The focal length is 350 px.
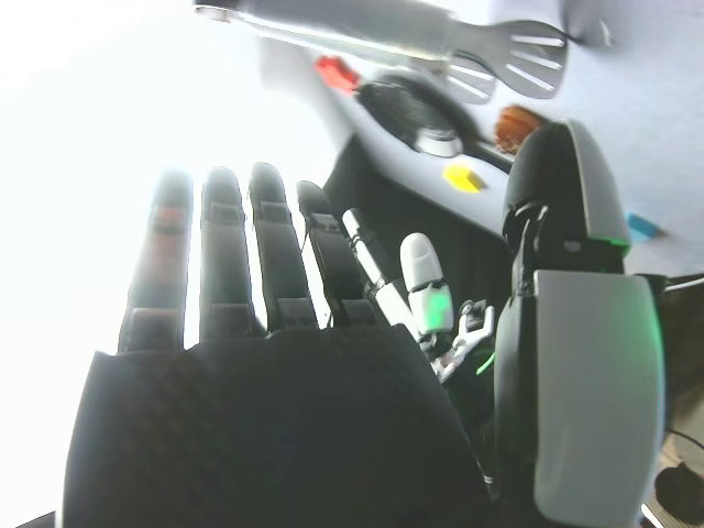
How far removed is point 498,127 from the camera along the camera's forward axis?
38.4cm

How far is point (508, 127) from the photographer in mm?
374
